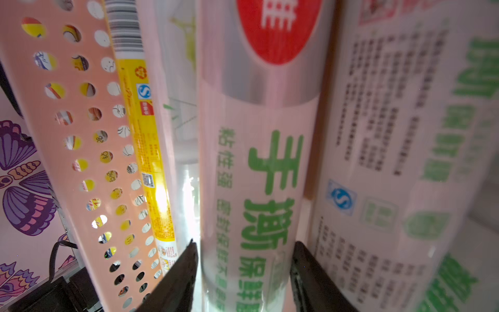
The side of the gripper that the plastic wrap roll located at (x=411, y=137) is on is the right.
